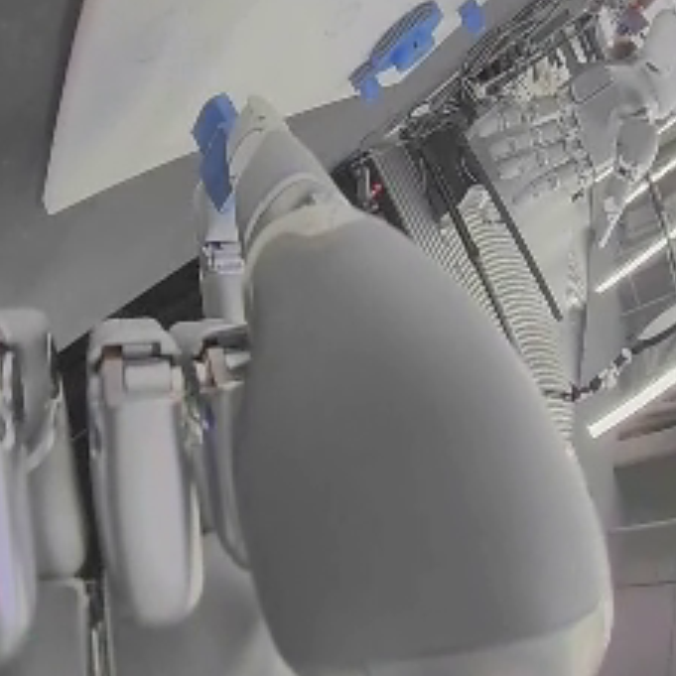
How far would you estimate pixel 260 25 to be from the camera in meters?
0.138

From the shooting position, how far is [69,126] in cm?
11.1

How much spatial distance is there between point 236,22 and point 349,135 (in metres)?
0.444

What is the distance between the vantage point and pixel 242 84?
0.574 feet

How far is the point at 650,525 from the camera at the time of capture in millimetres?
2456

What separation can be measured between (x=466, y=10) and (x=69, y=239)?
0.341m

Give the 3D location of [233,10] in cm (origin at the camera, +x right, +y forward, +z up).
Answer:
(-3.6, 11.9, 9.2)

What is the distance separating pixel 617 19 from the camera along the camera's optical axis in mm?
783

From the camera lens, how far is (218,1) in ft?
0.356

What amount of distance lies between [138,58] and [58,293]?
0.669ft

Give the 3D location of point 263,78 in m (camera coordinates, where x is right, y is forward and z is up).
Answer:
(-0.038, 0.185, 0.106)

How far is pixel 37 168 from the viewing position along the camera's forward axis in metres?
0.121

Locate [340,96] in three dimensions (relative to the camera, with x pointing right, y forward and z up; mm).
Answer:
(4, 310, 161)

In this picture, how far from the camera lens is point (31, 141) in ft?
0.352

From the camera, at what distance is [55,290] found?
0.782 ft
